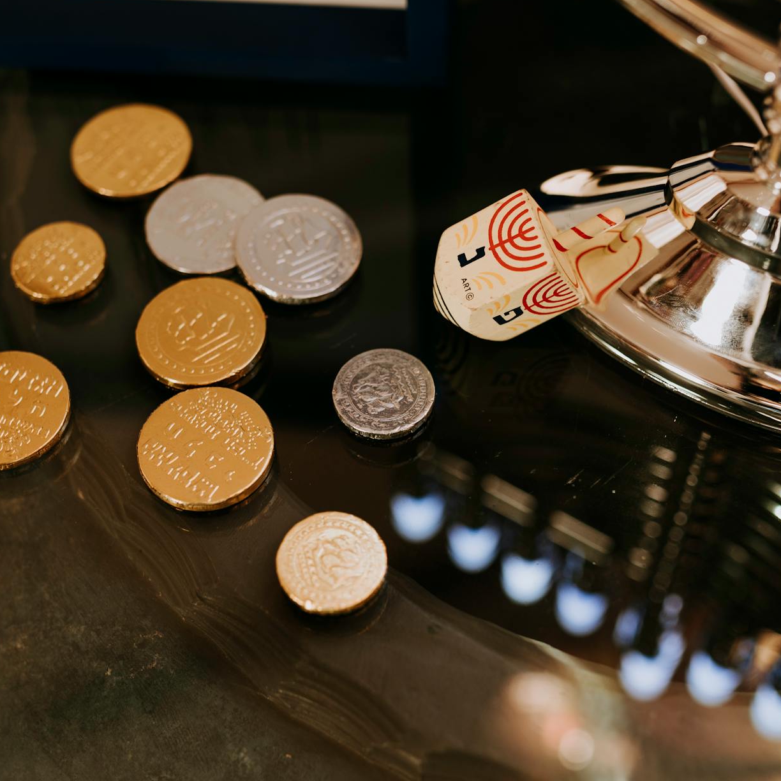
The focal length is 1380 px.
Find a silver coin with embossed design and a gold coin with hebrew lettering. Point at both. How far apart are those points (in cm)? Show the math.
Silver coin with embossed design: at (297, 249), depth ≈ 41.6 cm
Gold coin with hebrew lettering: at (205, 448), depth ≈ 37.5 cm
Gap in the image plane ≈ 6.1 cm
Depth gap = 41.6 - 37.5 = 4.1 cm
Straight-line distance = √(gap in the image plane² + depth gap²) = √(6.1² + 4.1²) = 7.3 cm
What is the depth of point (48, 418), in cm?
38.5
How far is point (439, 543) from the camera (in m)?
0.367
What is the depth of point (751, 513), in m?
0.373
